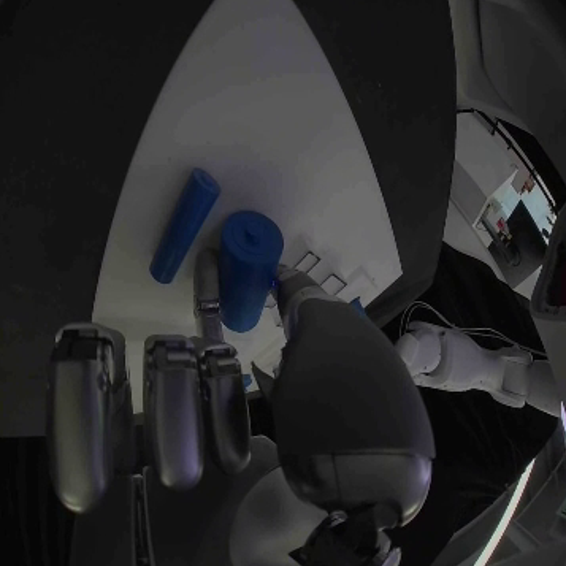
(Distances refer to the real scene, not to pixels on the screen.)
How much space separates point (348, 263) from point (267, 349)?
143 millimetres

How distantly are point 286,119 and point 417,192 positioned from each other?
17.5 centimetres

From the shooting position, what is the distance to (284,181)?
0.381ft

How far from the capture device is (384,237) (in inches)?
8.78

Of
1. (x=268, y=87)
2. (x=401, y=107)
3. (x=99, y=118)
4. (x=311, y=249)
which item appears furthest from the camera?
(x=311, y=249)

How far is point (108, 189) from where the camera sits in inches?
2.80

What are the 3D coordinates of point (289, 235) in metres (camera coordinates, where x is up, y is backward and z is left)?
(0.027, -0.148, -0.005)

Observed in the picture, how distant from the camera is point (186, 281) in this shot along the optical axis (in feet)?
0.422

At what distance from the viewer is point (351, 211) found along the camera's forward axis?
0.164 meters

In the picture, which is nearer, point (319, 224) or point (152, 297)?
point (152, 297)

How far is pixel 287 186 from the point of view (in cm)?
11.9

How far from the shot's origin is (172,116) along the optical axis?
0.066m

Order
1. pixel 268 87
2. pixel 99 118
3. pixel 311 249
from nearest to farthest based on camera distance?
pixel 99 118, pixel 268 87, pixel 311 249

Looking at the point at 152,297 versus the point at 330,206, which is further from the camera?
the point at 330,206

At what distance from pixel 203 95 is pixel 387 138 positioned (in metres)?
0.122

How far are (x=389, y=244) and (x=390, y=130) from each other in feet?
0.449

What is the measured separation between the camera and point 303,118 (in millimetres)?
95

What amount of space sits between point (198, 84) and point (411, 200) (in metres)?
0.215

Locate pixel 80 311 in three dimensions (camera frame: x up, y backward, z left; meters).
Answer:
(-0.011, -0.098, 0.132)

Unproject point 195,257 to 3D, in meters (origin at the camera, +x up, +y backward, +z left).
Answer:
(0.013, -0.120, 0.052)

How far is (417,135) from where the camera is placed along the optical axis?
140mm

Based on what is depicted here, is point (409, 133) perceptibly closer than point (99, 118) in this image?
No

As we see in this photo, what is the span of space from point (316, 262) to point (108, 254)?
0.139m
